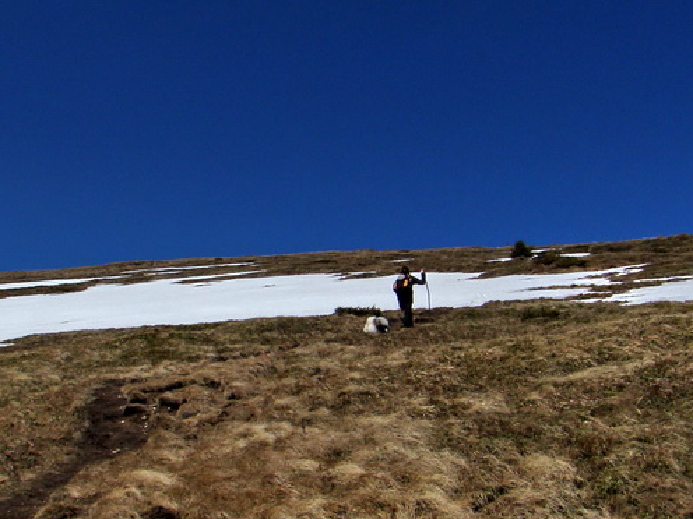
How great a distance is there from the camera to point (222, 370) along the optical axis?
64.2 ft

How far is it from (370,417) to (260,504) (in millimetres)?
4391

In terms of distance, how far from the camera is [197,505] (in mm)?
10019

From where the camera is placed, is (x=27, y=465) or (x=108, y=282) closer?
(x=27, y=465)

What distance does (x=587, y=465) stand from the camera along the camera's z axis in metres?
10.1

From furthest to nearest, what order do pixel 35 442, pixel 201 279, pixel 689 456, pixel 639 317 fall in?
pixel 201 279, pixel 639 317, pixel 35 442, pixel 689 456

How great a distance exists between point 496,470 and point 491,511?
142cm

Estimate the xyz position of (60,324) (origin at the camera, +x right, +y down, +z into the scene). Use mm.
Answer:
(-16617, 3846, 33915)

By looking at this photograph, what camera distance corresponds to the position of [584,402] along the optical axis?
12.9 m

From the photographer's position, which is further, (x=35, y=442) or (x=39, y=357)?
(x=39, y=357)

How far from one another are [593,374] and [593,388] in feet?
2.89

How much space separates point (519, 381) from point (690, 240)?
5808 cm

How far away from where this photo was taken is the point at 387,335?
23.7 m

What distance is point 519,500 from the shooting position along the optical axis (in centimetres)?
896

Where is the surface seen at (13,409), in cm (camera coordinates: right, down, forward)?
(-944, 428, 1634)

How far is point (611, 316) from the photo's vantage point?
2244cm

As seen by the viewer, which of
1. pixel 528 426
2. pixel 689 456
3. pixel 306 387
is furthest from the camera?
pixel 306 387

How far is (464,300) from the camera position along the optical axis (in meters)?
33.1

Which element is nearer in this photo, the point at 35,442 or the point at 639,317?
the point at 35,442

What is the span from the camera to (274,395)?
649 inches

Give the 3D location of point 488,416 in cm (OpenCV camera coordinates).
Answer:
(304, 342, 1273)

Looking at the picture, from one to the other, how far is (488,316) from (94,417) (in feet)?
55.6

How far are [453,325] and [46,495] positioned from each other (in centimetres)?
1692
